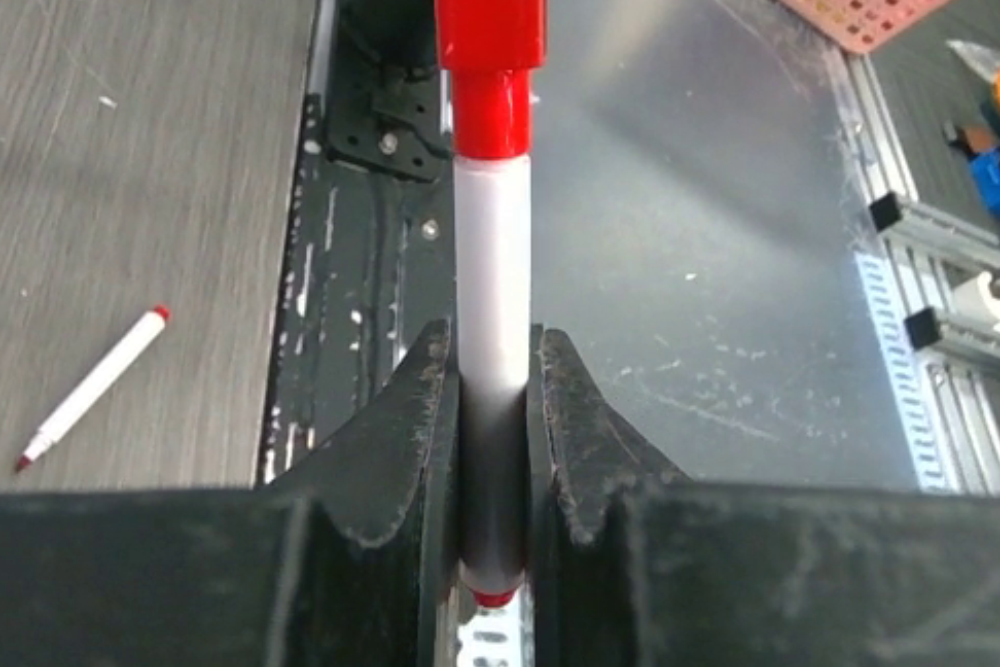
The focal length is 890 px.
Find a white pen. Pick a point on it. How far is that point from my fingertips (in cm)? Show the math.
Where the fingertips would meet: pixel (484, 347), depth ~ 14.9 cm
White pen: pixel (151, 322), depth ~ 38.3 cm
Forward = object depth - fingertip depth = 38.3 - 14.9 = 23.4 cm
Right of the fingertips ~ -14.8 cm
Down from the fingertips ~ 1.8 cm
Distance = sqrt(forward**2 + right**2 + down**2) = sqrt(23.4**2 + (-14.8)**2 + 1.8**2) = 27.7 cm
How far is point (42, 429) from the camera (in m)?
0.34
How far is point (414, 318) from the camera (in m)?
0.46
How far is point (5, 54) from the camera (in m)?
0.42
